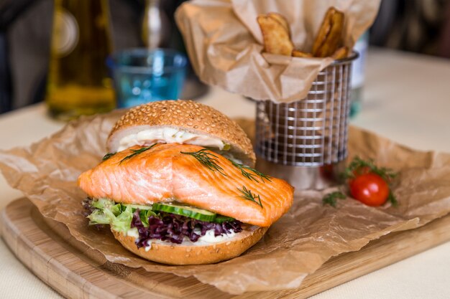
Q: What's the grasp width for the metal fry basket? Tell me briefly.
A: Roughly 8.6 centimetres.
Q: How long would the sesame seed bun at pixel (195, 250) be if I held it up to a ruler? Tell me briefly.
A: 9.2 centimetres, roughly.
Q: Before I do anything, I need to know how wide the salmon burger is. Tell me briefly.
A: Roughly 14.6 centimetres.
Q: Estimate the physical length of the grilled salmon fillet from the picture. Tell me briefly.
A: I make the grilled salmon fillet about 14.9 centimetres.
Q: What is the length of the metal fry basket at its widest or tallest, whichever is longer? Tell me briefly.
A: Roughly 12.2 centimetres at its longest.
